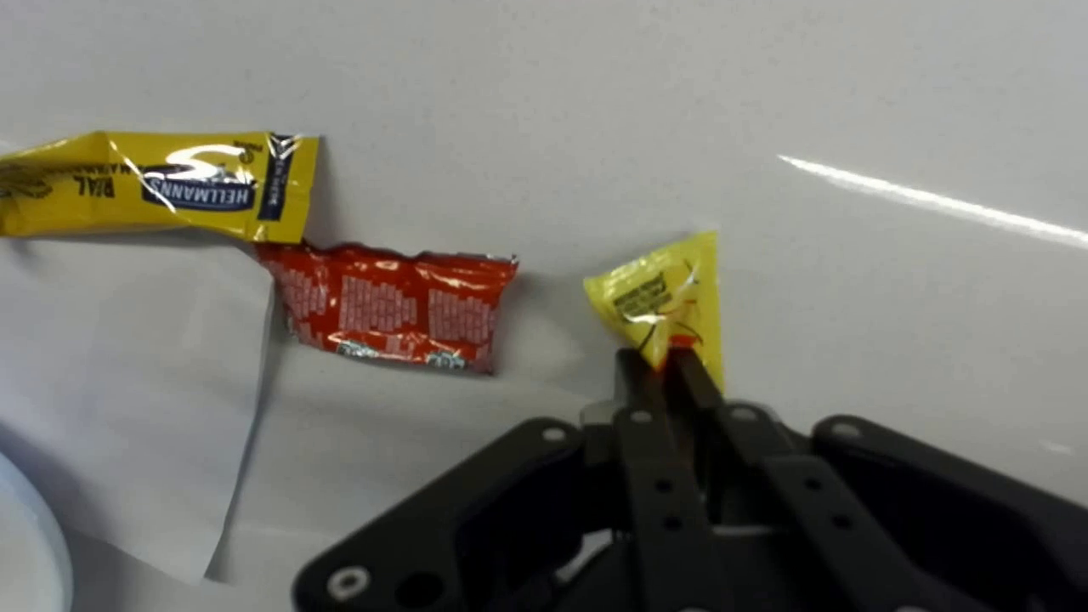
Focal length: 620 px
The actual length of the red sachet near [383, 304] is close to six centimetres.
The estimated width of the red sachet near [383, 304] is three centimetres.
